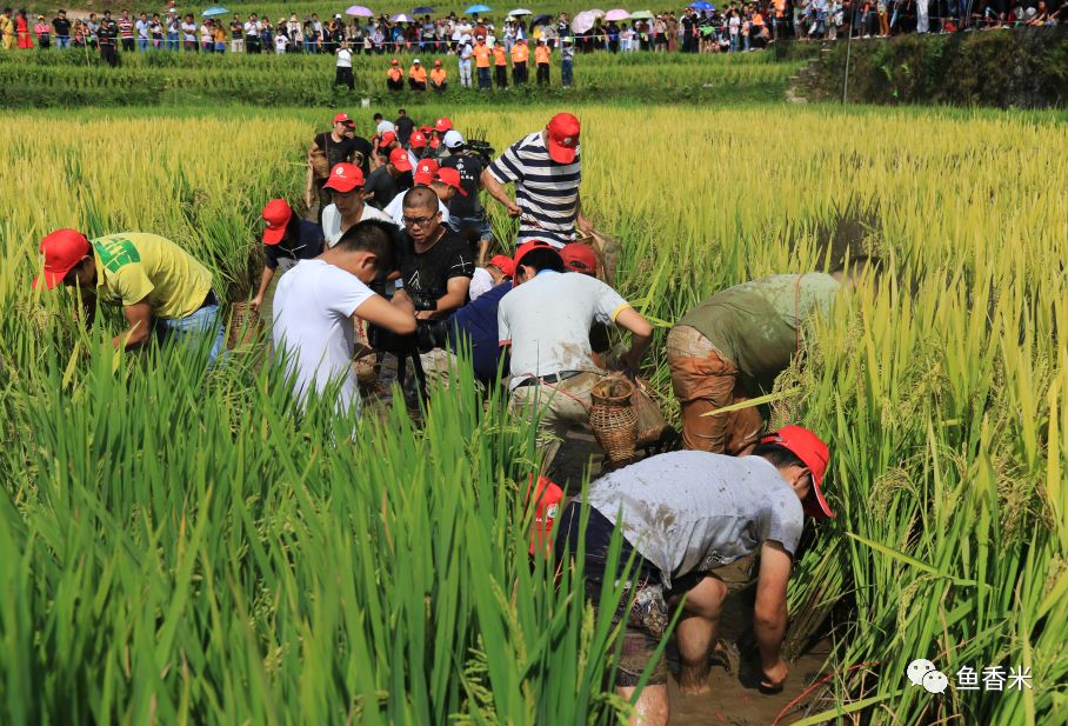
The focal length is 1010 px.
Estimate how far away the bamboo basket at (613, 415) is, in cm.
350.0
